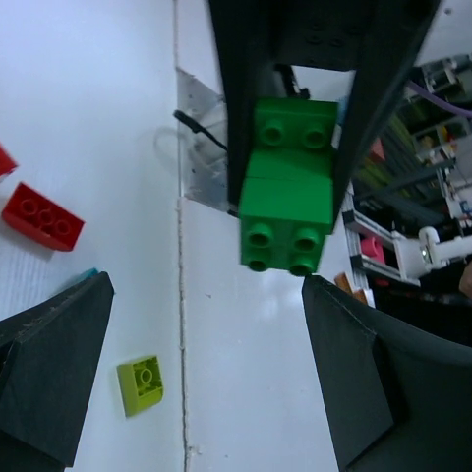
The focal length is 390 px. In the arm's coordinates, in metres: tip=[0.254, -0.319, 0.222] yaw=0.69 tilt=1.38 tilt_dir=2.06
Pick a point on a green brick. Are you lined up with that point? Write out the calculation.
Green brick: pixel (285, 215)
Where the gripper would land if it went straight down: (5, 347)
Error right in the image: about 0.002 m
Error up in the image: about 0.017 m
Image right, in the arm's axes = (cos(yaw), sin(yaw)) = (cos(0.69), sin(0.69)) = (0.771, 0.637)
Image up, in the arm's axes = (-sin(yaw), cos(yaw)) = (-0.637, 0.771)
Move = error right * image right + error up * image up = 0.002 * (0.771, 0.637) + 0.017 * (-0.637, 0.771) = (-0.009, 0.014) m
Goal = tip + move = (0.254, -0.319) + (-0.009, 0.014) = (0.245, -0.305) m
Length of the move = sqrt((-0.009)^2 + 0.014^2) = 0.017 m
Lined up (within 0.02 m)? 0.017 < 0.02, so yes
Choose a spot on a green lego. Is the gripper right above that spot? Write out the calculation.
Green lego: pixel (139, 376)
Where the gripper would land if it went straight down: (5, 347)
Error right in the image: about 0.114 m
Error up in the image: about -0.015 m
Image right, in the arm's axes = (cos(yaw), sin(yaw)) = (cos(0.69), sin(0.69)) = (0.771, 0.637)
Image up, in the arm's axes = (-sin(yaw), cos(yaw)) = (-0.637, 0.771)
Move = error right * image right + error up * image up = 0.114 * (0.771, 0.637) + (-0.015) * (-0.637, 0.771) = (0.097, 0.061) m
Goal = tip + move = (0.254, -0.319) + (0.097, 0.061) = (0.351, -0.258) m
Length of the move = sqrt(0.097^2 + 0.061^2) = 0.115 m
Lined up (within 0.02 m)? 0.115 >= 0.02, so no
